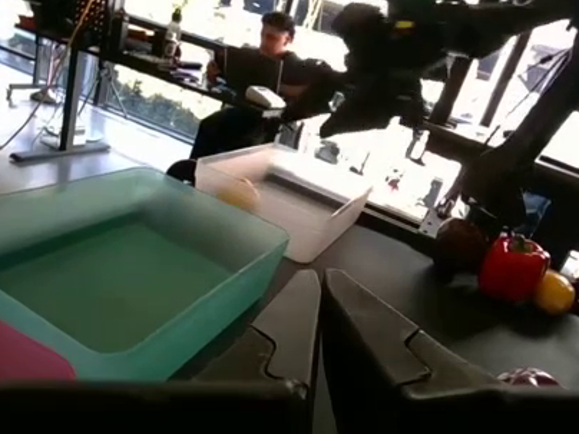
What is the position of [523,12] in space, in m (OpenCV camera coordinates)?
(0.270, -0.237, 0.545)

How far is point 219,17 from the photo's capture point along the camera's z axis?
3.304 meters

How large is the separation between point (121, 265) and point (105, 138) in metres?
3.244

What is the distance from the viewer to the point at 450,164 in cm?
118.1

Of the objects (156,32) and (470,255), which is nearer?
(470,255)

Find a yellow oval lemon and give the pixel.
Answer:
(238, 192)

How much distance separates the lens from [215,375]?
0.060m

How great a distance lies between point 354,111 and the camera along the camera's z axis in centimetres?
50.3

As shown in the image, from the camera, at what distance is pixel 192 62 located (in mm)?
2538

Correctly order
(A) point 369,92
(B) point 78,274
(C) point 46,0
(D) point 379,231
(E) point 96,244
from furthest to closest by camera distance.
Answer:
(C) point 46,0 > (D) point 379,231 > (A) point 369,92 > (E) point 96,244 > (B) point 78,274

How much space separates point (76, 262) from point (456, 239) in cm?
46.8

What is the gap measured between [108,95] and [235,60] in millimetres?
1829

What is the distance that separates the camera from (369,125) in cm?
50.6

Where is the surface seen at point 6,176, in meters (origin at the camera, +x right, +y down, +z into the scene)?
(-1.506, -0.213, 2.383)

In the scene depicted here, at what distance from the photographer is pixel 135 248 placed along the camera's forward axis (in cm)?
45.7

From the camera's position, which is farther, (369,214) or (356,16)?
(369,214)

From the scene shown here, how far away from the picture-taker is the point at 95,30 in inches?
85.03

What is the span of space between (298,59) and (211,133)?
0.642 metres
